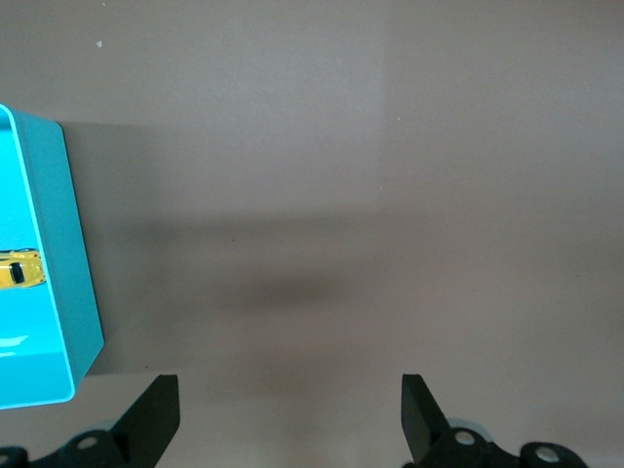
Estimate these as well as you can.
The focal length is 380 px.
Is the tray farther from the camera than the spot at pixel x=253, y=439, or is it the other way around? Reply in plain English. (Use unknown if it's out of view.) The spot at pixel x=253, y=439, it's more distant.
Please give distance of the spot at pixel x=287, y=420 from the car at pixel x=19, y=270. [m] Reply in plain English. (Use unknown if it's out of view.) They're about 0.419m apart.
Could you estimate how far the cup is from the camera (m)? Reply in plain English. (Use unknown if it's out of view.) unknown
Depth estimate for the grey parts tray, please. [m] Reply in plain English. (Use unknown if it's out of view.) unknown
Depth reading at the spot at pixel x=602, y=102 (m)? Reply in plain English. Estimated at 0.499m.
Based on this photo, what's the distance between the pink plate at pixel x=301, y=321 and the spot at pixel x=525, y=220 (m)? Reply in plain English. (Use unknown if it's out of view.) unknown
